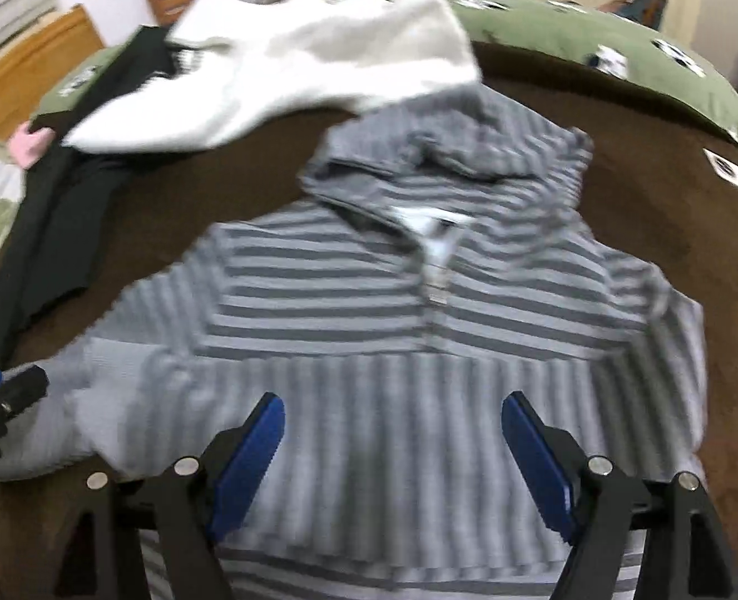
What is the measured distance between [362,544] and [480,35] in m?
0.606

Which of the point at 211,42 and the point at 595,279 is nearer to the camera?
the point at 595,279

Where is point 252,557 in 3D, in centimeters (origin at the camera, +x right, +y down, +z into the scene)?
(-7.3, 15.2, 15.2)

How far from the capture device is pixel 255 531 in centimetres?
15.9

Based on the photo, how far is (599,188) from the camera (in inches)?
11.84

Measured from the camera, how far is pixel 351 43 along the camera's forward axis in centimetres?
38.7

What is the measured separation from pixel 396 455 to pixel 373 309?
0.100 m

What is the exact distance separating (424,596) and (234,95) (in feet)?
1.881

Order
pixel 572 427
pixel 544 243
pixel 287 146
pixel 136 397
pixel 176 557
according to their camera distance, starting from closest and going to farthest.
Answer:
pixel 176 557 → pixel 572 427 → pixel 136 397 → pixel 544 243 → pixel 287 146

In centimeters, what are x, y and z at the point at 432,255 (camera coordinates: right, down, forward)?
(4.7, -3.3, 24.8)

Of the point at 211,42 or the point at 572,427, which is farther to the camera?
the point at 211,42

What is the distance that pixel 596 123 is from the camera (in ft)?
1.216

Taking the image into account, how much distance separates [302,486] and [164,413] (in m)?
0.113

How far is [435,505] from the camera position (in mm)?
162

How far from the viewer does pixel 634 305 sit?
208mm

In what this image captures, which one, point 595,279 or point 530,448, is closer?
point 530,448

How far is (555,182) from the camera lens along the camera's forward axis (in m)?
0.274

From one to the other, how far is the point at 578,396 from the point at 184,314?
30.0 cm

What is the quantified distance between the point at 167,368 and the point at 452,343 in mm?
205

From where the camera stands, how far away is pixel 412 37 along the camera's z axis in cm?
38.9

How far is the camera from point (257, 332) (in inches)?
9.34

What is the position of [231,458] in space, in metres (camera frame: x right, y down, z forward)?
(-0.035, 0.039, 0.074)

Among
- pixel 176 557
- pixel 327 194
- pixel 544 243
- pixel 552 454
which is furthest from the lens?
pixel 327 194
